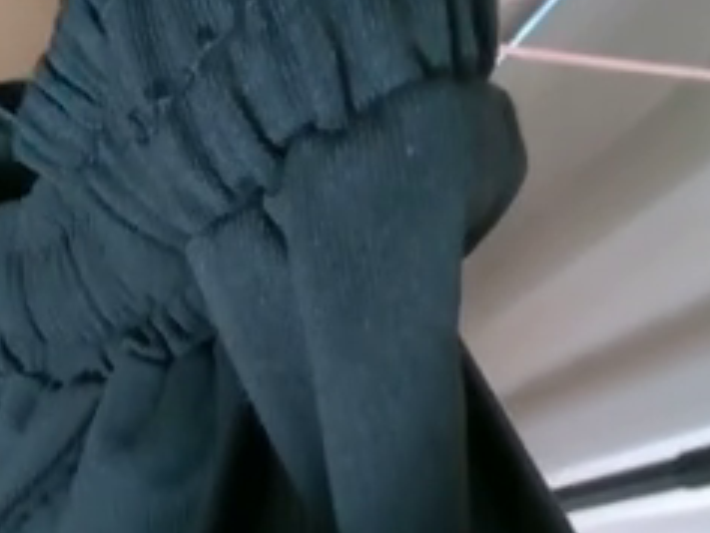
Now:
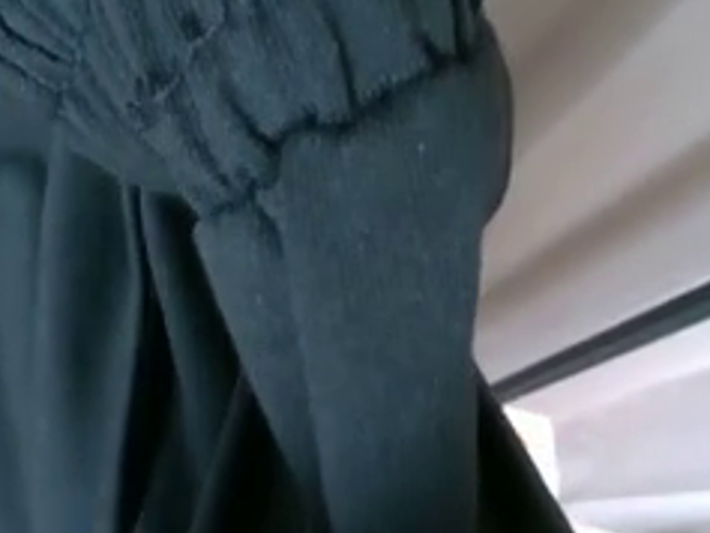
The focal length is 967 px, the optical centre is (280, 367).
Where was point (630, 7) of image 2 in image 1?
[607, 201]
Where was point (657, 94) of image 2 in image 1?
[625, 276]
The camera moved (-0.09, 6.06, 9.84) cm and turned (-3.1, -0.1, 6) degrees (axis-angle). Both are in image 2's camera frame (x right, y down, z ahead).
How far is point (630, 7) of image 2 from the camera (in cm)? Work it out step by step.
Same point in image 1: (607, 201)
Lens distortion: small
Corrected for the turn = (607, 201) rotated by (3.1, 0.1, -6) degrees = (591, 113)
Shift in y = 113 - 7 = 106 px
Pixels from centre = 113 - 367 = -254 px
Depth = (focal length · move down - pixels from centre · move ahead) / shift = (967 · 6.06 - (-254) · 9.84) / 106 = (5860.02 - (-2499.36)) / 106 = 8359.38 / 106 = 78.9 cm
